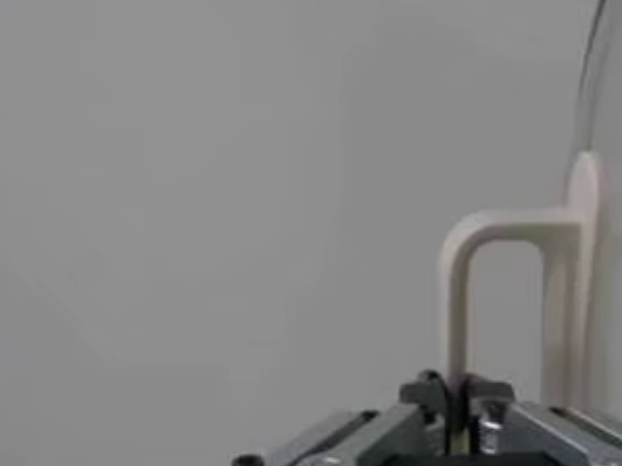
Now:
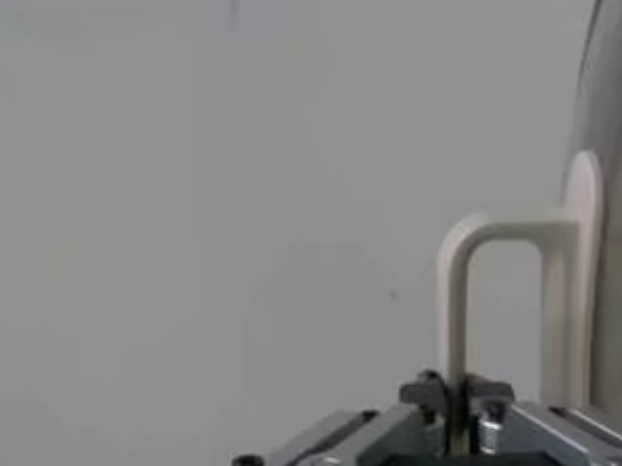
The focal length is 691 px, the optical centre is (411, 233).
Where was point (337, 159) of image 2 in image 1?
out of view
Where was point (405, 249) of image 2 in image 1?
[500, 38]
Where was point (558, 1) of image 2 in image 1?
out of view
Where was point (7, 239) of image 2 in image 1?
out of view
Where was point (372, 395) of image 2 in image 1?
[447, 189]
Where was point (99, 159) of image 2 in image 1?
out of view
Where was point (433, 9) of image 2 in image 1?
out of view
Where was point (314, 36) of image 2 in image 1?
out of view
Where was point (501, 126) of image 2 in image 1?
out of view
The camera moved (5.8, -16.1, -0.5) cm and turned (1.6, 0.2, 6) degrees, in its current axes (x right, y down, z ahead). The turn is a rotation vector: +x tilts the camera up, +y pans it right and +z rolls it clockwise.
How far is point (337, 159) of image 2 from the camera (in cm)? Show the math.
Same point in image 1: out of view, so can't triangulate
Estimated depth: about 55.4 cm
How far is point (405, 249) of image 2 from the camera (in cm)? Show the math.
Same point in image 1: (500, 38)
Lens distortion: small
Without the rotation = (500, 38) rotated by (-1.6, -0.2, -6) degrees = (477, 51)
Disparity in y = 51 - 249 = -198 px
Pixels from centre = 51 - 233 = -182 px
Depth = (focal length * move down - pixels from centre * move ahead) / disparity = (691 * (-16.1) - (-182) * (-0.5)) / (-198) = (-11125.1 - 91) / (-198) = -11216.1 / (-198) = 56.6 cm
